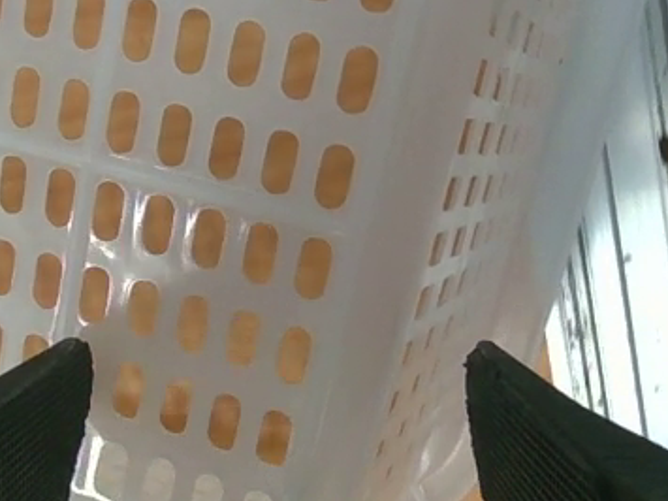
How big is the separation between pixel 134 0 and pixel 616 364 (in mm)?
205

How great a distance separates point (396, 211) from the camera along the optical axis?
5.42 inches

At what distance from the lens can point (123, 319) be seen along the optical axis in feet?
0.485

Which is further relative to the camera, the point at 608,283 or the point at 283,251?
the point at 608,283

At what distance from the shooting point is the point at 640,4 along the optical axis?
24.8 centimetres

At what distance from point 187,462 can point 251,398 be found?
1.8 centimetres

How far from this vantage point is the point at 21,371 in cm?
12.2

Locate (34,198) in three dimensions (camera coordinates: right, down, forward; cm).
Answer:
(-5.6, -1.0, 14.9)

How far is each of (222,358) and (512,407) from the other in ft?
0.179

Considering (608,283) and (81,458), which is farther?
(608,283)

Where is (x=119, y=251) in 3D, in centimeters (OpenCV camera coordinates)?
(-3.9, 0.0, 14.6)

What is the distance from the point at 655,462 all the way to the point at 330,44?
0.264 feet

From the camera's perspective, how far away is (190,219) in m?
0.143

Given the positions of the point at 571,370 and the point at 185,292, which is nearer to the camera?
the point at 185,292

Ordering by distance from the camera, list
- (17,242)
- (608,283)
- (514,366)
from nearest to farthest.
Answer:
(514,366)
(17,242)
(608,283)

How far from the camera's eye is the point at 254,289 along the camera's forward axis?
14.2cm

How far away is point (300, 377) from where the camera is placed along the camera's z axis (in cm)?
14.4

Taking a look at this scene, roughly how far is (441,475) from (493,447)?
0.417 ft

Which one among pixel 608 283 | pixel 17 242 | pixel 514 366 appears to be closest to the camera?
pixel 514 366

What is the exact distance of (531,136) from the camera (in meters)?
0.223

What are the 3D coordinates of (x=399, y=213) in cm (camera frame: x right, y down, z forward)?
(1.1, -0.6, 13.8)

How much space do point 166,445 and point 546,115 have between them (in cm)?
14.9

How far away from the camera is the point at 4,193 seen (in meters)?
0.150
